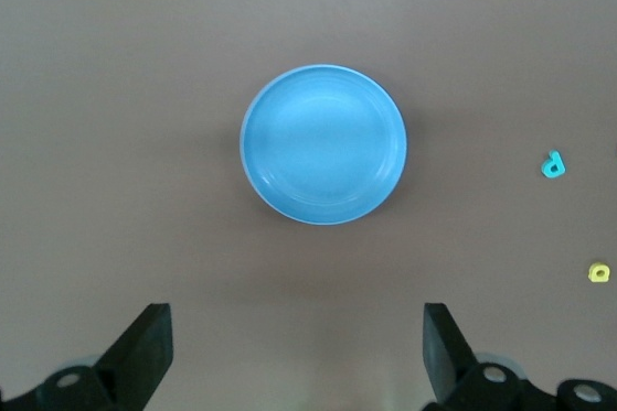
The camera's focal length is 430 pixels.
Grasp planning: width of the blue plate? 19.6 centimetres
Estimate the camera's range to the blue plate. 52.0 centimetres
